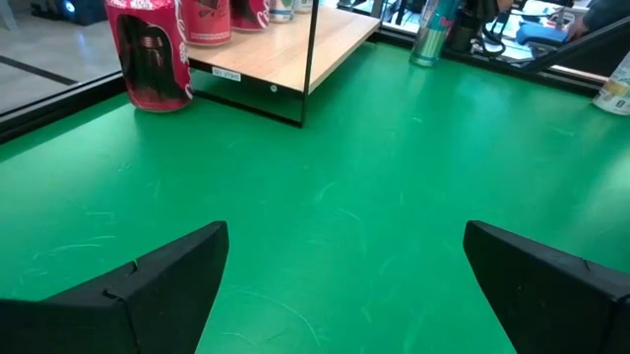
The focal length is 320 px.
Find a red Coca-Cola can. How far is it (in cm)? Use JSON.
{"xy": [145, 20], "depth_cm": 27.6}
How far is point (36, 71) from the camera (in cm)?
181.3
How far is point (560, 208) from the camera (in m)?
0.325
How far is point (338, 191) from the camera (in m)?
0.295
